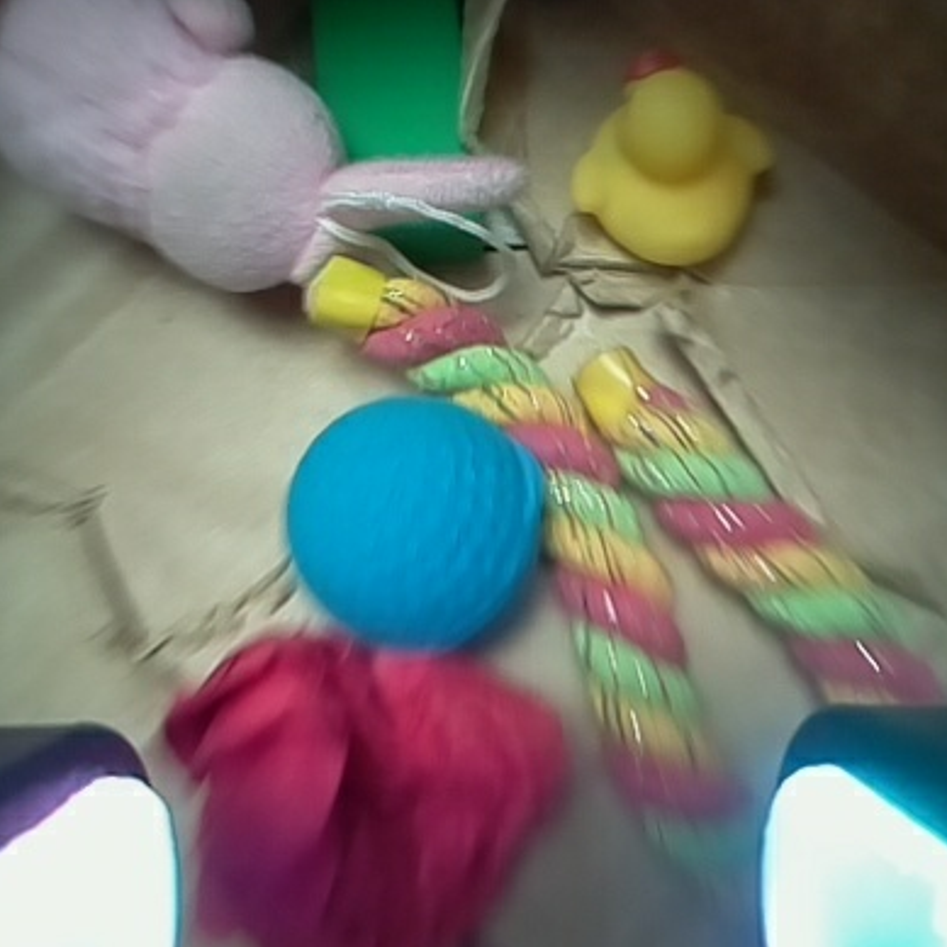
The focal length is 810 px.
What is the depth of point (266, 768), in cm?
9.7
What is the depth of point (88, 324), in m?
0.163
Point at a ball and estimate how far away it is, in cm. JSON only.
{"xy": [417, 522], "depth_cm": 12.0}
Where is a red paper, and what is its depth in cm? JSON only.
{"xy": [368, 802], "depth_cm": 10.9}
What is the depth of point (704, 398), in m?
0.148
